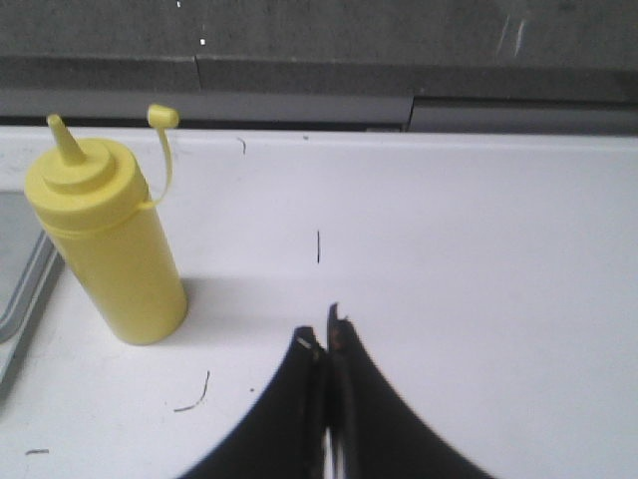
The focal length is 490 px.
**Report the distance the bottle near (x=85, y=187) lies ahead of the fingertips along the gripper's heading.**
About 6.1 inches.

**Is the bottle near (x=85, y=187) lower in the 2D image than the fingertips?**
No.

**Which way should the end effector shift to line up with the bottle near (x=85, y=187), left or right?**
Left.

